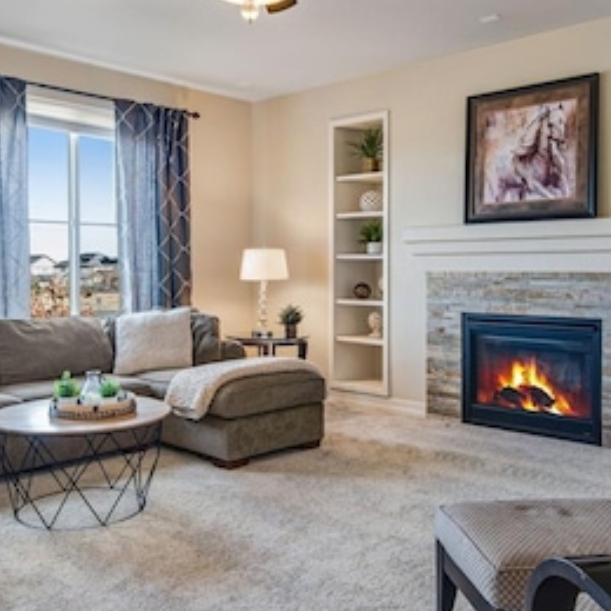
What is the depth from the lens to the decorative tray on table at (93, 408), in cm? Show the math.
Opposite edges: (50, 413), (136, 404)
True size parallel to the image plane ≈ 39.5 cm
Apparent size = √((136 - 50)² + (413 - 404)²) = 86 px
Focal length ≈ 720 px
Depth = focal length · true size / apparent size = 720 · 39.5 / 86 = 330.7 cm
